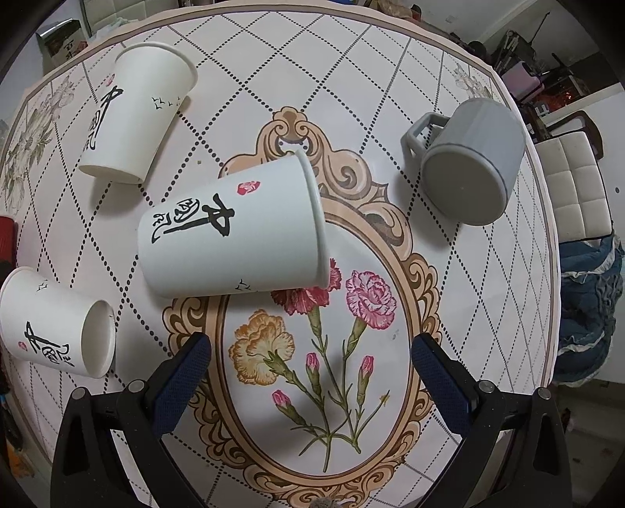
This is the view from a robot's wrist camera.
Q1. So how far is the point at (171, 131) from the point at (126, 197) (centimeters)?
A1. Just about 6.1 cm.

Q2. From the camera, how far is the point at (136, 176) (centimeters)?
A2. It's roughly 11.3 cm from the lens.

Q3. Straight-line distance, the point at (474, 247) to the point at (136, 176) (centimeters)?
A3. Around 28.6 cm, point to point.

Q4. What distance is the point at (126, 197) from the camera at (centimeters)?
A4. It's 13.3 cm away.

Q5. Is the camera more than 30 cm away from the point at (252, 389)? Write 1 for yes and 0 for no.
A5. 0

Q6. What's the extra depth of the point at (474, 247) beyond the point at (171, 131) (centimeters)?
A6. Close to 5.7 cm.

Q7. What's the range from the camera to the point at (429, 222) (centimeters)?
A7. Its depth is about 18.6 cm.

